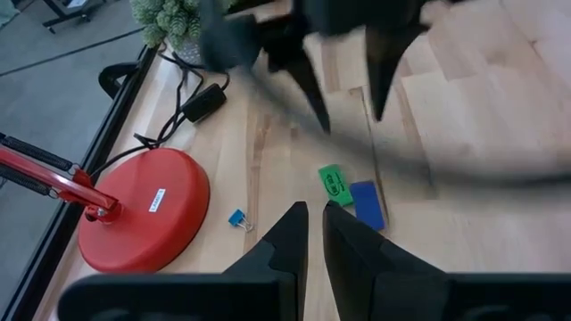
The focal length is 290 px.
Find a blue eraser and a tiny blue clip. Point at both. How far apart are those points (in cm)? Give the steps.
Blue eraser: pixel (363, 191), depth ≈ 25.7 cm
Tiny blue clip: pixel (236, 219), depth ≈ 27.9 cm
Offset across the image ≈ 12.0 cm
Depth offset = 27.9 - 25.7 = 2.2 cm
Distance = √(offset across the image² + depth offset²) = √(12.0² + 2.2²) = 12.2 cm
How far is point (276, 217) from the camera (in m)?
0.275
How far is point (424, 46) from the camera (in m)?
0.346
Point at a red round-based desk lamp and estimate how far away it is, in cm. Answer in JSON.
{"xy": [144, 215], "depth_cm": 28.8}
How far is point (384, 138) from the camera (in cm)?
28.9
